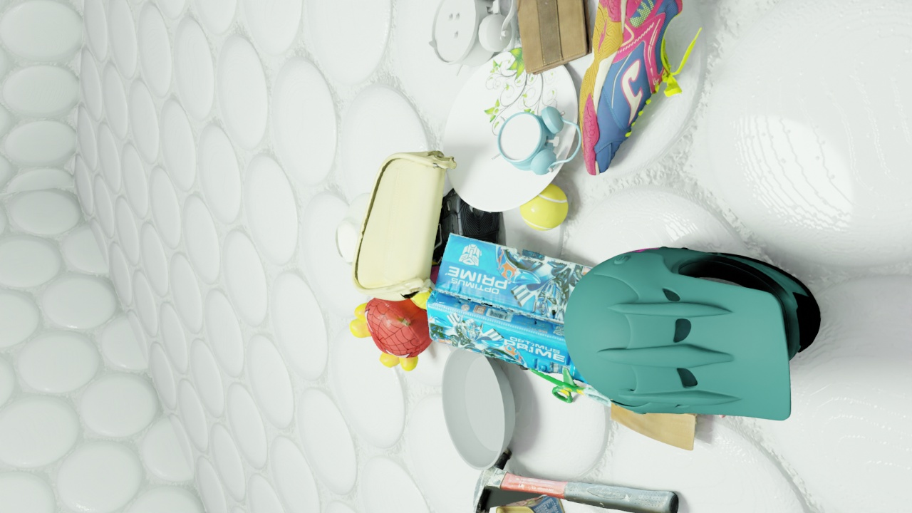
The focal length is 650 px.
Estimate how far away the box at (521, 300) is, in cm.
89.5
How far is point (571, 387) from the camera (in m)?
0.901
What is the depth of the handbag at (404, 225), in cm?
97.3
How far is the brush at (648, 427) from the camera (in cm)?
83.2
